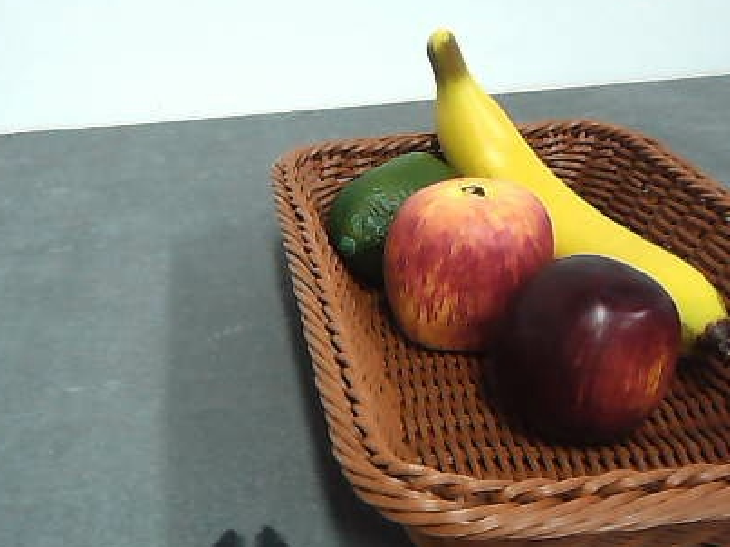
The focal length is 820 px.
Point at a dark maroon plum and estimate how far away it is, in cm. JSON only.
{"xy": [587, 345], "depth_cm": 27.4}
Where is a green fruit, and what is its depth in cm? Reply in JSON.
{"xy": [379, 207], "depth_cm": 38.5}
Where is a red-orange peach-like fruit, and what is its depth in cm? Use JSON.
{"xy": [466, 259], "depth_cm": 32.1}
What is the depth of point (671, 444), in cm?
30.1
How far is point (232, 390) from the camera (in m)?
0.362
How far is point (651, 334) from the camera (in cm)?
27.3
